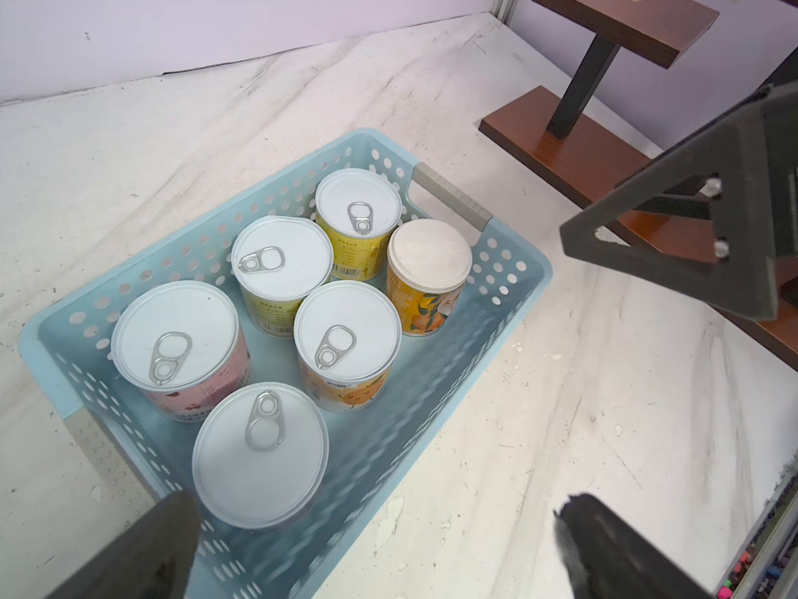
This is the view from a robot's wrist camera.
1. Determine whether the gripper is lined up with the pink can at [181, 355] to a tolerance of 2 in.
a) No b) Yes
a
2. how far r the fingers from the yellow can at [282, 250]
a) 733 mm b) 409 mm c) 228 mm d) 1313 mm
c
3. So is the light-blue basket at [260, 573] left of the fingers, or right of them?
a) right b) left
b
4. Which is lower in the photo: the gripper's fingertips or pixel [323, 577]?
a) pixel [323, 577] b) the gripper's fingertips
a
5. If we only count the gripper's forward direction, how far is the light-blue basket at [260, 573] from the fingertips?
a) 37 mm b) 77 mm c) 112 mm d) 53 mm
b
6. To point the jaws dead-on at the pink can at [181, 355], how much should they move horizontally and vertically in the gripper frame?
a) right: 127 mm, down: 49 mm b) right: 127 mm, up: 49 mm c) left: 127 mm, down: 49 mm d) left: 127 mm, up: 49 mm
c
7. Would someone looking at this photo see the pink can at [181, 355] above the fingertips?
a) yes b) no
a
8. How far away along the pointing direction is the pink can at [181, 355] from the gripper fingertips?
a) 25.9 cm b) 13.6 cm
b
